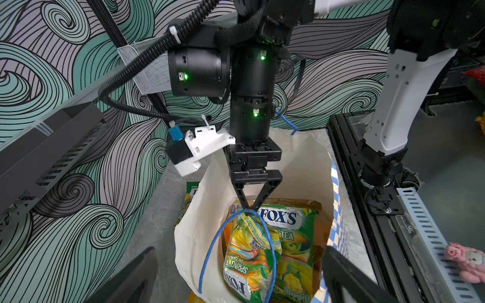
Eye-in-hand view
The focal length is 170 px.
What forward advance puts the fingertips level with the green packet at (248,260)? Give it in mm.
136 millimeters.
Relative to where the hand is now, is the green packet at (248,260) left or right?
Right.
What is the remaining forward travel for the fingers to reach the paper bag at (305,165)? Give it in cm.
24.7 centimeters.
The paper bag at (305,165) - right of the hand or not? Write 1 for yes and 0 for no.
1
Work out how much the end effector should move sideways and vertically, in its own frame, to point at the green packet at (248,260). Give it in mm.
Right: 20 millimeters, down: 211 millimeters.
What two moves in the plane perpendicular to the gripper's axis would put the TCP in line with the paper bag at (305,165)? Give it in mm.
Right: 144 millimeters, down: 90 millimeters.
